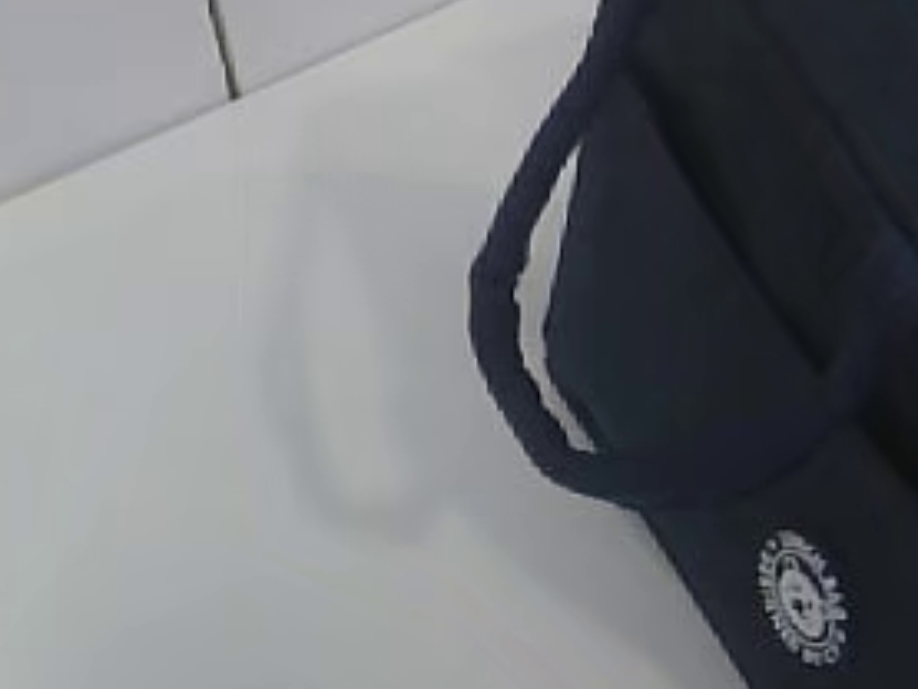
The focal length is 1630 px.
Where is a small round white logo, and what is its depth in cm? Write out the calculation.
Location: (800, 587)
Opposite edges: (772, 539), (834, 663)
Span in pixels = √((834 - 772)² + (663 - 539)²) = 139 px
Real span ≈ 3.1 cm
Depth = focal length × real span / span in pixels = 1630 × 3.1 / 139 = 36.4 cm
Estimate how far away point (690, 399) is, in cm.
39.2
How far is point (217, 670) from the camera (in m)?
0.469
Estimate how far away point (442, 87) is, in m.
0.610
